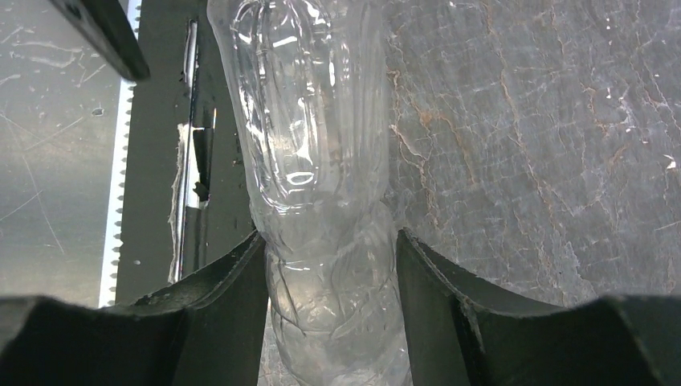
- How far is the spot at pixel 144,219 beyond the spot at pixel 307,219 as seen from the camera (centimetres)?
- Depth difference is 18.3 centimetres.
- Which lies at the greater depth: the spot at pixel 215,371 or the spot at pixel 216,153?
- The spot at pixel 216,153 is deeper.
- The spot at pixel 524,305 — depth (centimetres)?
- About 7.1 centimetres.
